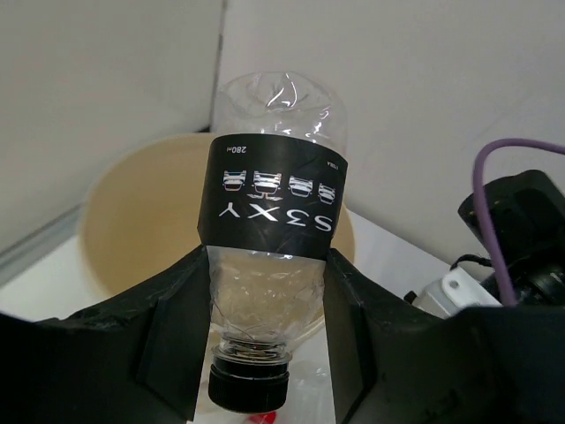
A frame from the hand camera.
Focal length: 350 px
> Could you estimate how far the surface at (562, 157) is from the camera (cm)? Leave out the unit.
49.9
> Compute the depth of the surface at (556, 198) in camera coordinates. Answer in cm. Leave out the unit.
25.6
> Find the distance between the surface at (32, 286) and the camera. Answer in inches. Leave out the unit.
17.9
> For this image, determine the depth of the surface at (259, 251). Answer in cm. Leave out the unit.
12.0
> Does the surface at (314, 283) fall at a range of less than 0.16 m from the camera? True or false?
true
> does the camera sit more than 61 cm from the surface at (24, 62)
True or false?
false
